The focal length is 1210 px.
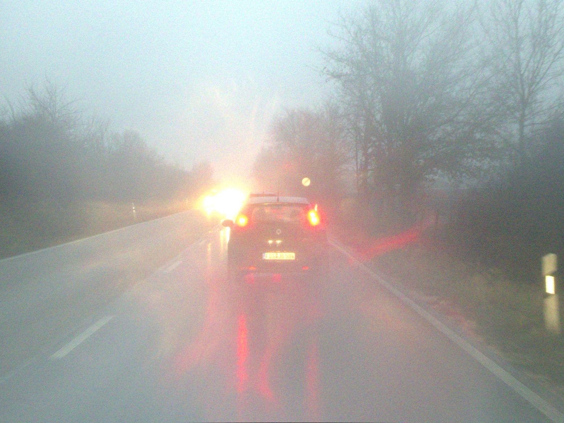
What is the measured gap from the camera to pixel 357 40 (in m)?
48.9

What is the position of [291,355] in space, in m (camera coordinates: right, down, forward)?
(0.14, 2.20, 18.60)

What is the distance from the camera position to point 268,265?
734 inches

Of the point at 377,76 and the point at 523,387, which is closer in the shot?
the point at 523,387

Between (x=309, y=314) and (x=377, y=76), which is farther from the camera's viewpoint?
(x=377, y=76)

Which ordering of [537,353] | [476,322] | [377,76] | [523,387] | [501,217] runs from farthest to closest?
[377,76]
[501,217]
[476,322]
[537,353]
[523,387]

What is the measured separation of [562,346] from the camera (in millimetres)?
12104

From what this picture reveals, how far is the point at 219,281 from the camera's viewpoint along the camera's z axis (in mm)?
18493

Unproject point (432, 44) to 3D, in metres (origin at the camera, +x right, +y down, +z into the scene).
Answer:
(5.85, -6.47, 47.05)

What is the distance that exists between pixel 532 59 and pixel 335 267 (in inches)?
672

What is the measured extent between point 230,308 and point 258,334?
0.59 m

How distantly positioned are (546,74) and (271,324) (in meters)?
17.3

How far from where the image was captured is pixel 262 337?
1853cm

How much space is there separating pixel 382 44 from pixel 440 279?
3103 cm

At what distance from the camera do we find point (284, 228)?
18.6m

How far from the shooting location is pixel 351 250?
60.9 feet

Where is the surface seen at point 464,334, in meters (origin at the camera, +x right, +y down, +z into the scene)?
(1.92, 1.29, 12.76)

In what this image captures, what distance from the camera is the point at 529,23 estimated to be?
33.7m

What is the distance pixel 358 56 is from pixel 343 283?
102 ft

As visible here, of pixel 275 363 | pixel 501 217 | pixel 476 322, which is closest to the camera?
pixel 476 322

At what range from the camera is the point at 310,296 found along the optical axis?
18612mm

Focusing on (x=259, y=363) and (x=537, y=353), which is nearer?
(x=537, y=353)

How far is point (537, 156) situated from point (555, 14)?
7.51 m
